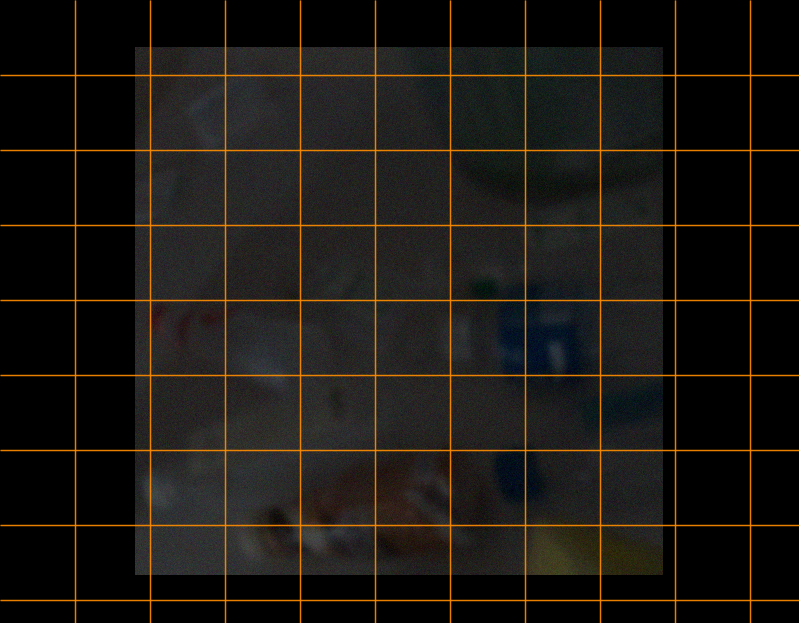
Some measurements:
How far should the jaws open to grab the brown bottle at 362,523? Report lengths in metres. 0.052 meters
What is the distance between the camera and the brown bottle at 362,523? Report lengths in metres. 0.382 meters
